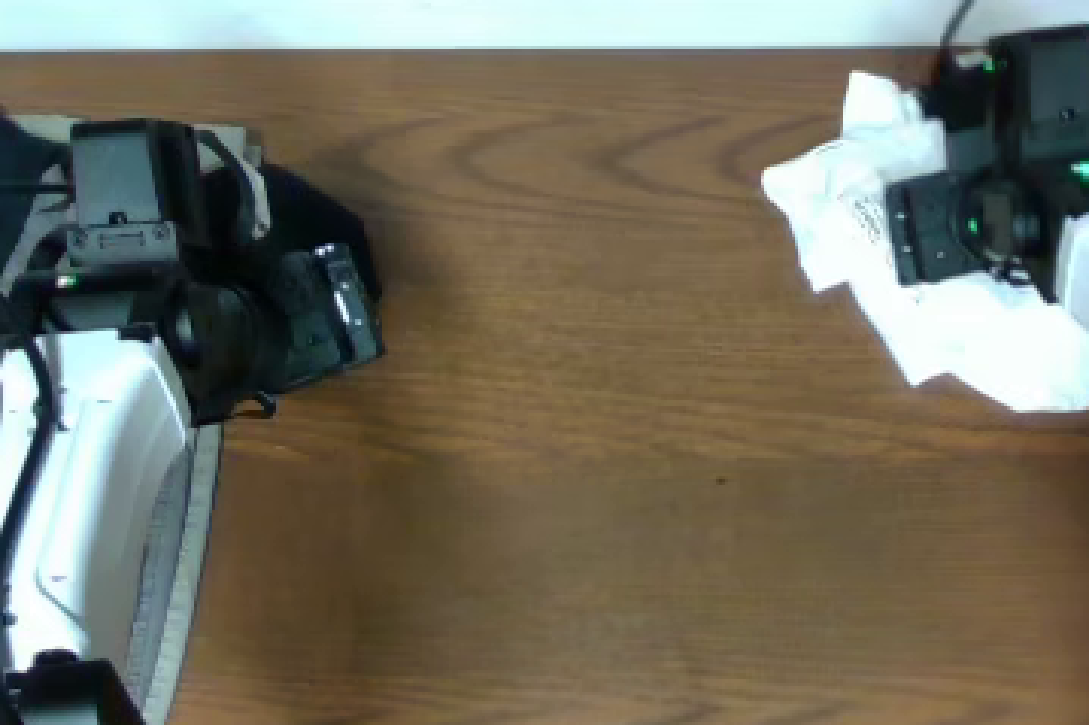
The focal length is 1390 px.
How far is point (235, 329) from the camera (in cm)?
70.1
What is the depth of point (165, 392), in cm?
57.5
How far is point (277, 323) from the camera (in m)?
0.749
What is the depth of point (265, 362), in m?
0.740
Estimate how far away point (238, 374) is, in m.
0.719
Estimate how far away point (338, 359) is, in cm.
75.7
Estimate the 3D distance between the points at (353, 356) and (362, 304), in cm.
2.9
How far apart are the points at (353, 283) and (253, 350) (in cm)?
7.9
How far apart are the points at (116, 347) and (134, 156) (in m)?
0.124
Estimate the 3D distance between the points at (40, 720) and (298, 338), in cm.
36.5
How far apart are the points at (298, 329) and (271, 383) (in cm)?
3.5
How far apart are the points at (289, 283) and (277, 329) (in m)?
0.028
